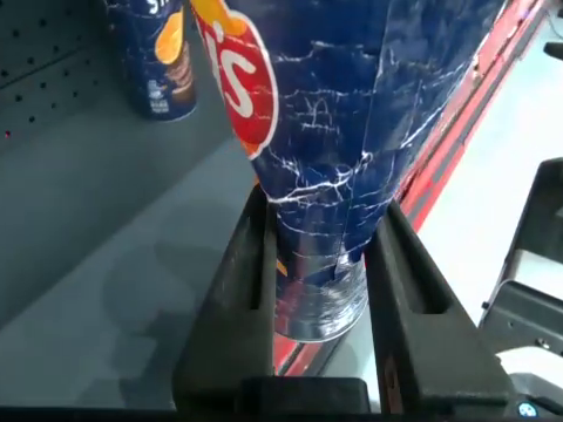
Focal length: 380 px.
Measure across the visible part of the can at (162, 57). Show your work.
True span ≈ 5.9 cm
Opposite edges: (122, 62), (189, 54)
Apparent span = √((189 − 122)² + (62 − 54)²) = 67 px
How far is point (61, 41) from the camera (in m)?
0.345
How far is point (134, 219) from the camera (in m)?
0.316
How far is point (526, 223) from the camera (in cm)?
51.1
